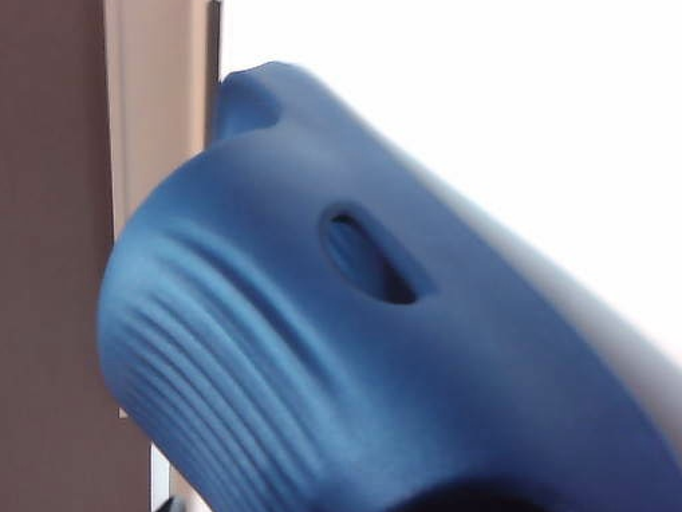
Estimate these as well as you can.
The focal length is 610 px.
Q: How far are the surface at 269,43 and the surface at 194,6 from each other in cm? Roughly is fine.
A: The surface at 269,43 and the surface at 194,6 sit about 16 centimetres from each other.
Q: How far off is the surface at 655,366 from whoever took this picture in cm? Roughly is fine.
A: The distance from the camera to the surface at 655,366 is 11 centimetres.
Q: does the surface at 379,43 sit closer to the lens than the surface at 43,31 does
A: yes
Q: Say the depth of the surface at 269,43. Report lengths in cm. Roughly is fine.
A: The z-distance from the camera to the surface at 269,43 is 28 centimetres.
Q: Work out how far the surface at 614,74 is from the camera's viewpoint. Report lengths in cm. Roughly is fine.
A: As far as I can tell, the surface at 614,74 is 11 centimetres from the camera.
Q: the depth at the surface at 252,467 in cm? Roughly is fine.
A: The surface at 252,467 has a depth from the camera of 13 centimetres.
Q: How far from the surface at 379,43 is the surface at 655,366 in cm? Roughly is fine.
A: In the real scene, the surface at 655,366 and the surface at 379,43 are separated by 13 centimetres, point to point.
